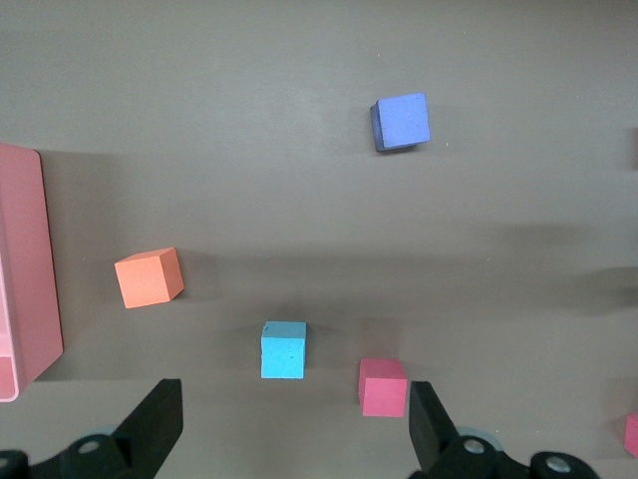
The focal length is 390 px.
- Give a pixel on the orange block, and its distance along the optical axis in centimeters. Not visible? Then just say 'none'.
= (150, 277), 50 cm
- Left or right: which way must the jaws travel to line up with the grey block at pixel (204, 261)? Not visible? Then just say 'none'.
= none
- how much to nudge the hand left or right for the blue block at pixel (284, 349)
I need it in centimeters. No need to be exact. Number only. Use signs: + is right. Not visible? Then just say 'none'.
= -4
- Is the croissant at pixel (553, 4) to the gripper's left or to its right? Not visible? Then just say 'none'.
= none
